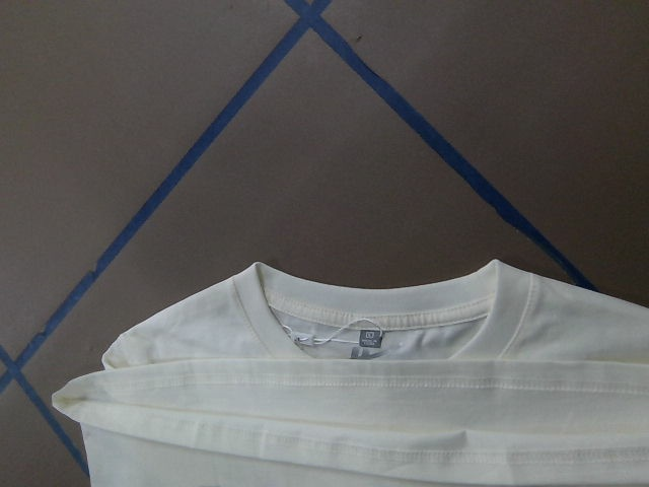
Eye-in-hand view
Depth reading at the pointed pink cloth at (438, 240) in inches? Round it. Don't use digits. not visible
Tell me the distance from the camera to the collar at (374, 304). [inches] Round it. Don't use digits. twelve inches
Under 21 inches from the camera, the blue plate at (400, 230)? no blue plate in this image
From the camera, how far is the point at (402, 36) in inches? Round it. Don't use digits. twelve inches
